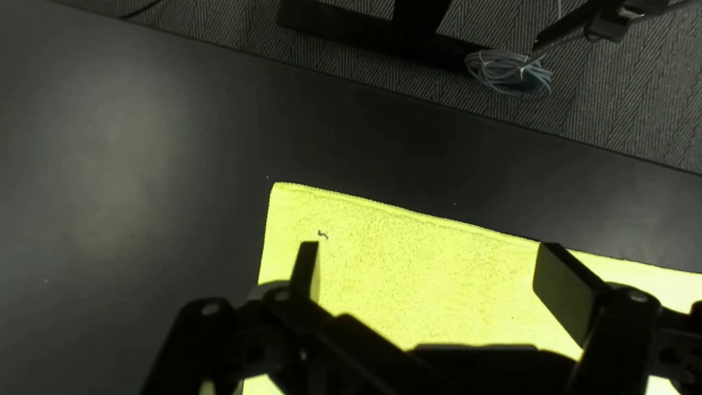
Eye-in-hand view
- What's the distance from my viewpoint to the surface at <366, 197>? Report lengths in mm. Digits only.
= 314
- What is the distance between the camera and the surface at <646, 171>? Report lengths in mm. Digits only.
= 292
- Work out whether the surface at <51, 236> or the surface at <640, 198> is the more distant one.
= surface at <51, 236>
